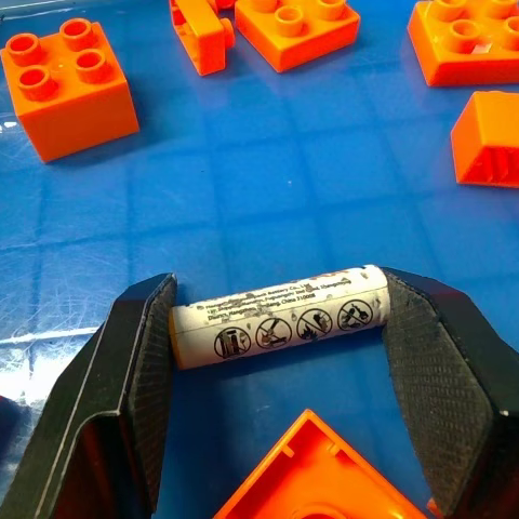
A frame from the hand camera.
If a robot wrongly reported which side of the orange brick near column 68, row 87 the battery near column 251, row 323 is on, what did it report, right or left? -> left
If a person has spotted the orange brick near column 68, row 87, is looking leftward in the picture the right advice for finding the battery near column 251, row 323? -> no
